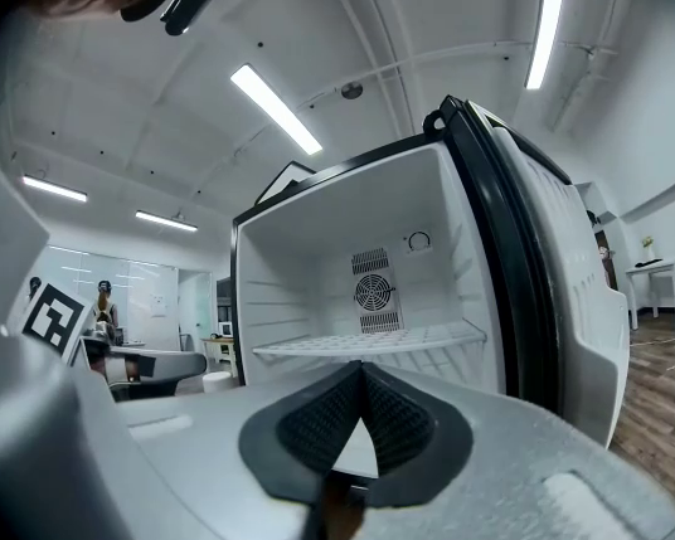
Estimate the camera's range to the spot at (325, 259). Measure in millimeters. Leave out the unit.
484
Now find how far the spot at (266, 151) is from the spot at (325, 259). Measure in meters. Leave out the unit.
2.484
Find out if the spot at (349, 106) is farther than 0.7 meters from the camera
yes
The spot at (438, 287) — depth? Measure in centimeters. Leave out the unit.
34.4
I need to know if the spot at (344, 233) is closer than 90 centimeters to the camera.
yes
